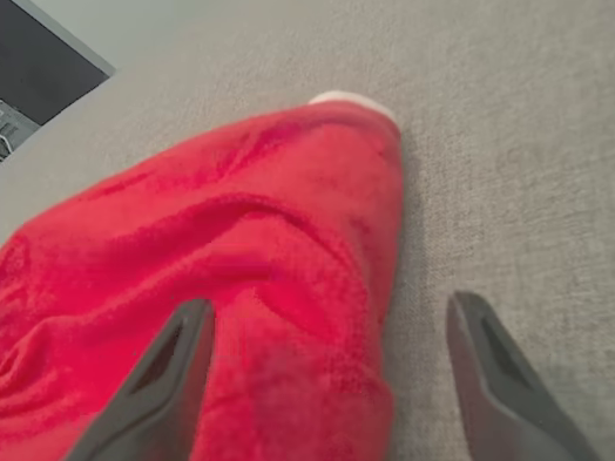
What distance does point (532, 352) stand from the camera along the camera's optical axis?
0.13 meters

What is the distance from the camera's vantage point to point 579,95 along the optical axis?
0.519ft

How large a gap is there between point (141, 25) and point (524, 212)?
699 mm

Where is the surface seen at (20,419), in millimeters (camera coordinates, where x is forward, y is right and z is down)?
(159, -77, 51)

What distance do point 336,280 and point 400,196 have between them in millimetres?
50

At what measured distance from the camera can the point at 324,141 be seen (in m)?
0.17

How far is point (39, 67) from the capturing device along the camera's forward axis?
123.8 cm

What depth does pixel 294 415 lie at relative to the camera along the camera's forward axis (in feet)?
0.38

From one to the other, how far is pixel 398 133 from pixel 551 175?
0.05 meters

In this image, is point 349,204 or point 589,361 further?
point 349,204

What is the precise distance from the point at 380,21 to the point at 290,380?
0.591 ft

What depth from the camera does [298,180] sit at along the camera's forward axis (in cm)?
15.5

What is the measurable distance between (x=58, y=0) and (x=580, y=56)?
2.366 ft

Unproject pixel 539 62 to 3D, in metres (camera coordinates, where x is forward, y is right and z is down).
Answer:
(0.175, 0.072, -0.052)

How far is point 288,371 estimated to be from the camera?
118mm

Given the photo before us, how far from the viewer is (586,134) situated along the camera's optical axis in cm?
15.0

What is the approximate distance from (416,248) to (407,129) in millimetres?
50

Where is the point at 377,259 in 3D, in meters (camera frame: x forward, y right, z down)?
(0.148, 0.018, 0.008)

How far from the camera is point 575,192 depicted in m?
0.14
